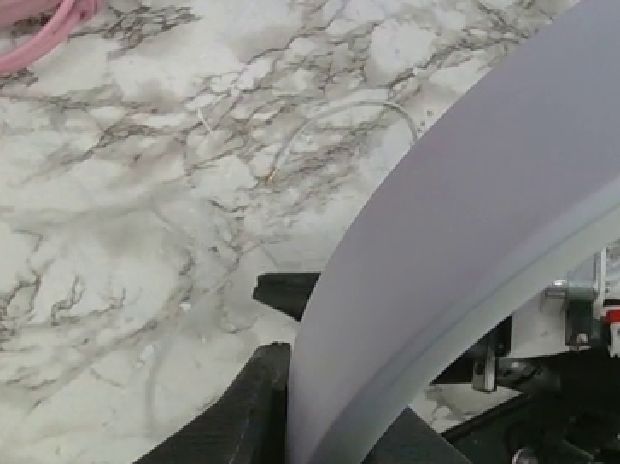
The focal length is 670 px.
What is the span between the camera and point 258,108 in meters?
0.521

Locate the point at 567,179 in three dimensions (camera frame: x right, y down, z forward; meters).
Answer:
(0.023, -0.005, 0.059)

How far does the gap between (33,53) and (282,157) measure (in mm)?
187

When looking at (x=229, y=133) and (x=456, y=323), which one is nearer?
(x=456, y=323)

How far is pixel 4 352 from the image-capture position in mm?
441

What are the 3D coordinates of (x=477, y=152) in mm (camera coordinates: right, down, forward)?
(18, -9, 73)

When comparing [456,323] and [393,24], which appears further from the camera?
[393,24]

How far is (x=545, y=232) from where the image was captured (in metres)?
0.059

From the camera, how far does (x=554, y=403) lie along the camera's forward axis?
1.361 feet

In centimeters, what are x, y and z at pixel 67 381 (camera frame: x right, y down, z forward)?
(-16.3, 10.1, 45.6)

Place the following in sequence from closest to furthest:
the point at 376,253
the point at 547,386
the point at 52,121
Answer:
the point at 376,253, the point at 547,386, the point at 52,121

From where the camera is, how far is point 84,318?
1.516ft

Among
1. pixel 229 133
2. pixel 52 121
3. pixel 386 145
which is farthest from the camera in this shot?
pixel 386 145

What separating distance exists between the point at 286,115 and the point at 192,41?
0.087m

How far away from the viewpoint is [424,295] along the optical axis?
0.068m

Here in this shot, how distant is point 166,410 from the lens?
481mm

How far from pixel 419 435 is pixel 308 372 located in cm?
1.8

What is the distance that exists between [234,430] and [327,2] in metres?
0.504

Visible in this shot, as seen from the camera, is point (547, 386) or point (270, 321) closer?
point (547, 386)

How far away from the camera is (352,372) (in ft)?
0.256

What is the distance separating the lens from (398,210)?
8.2cm

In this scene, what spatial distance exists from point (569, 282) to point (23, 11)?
347 mm

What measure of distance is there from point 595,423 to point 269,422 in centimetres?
36.5
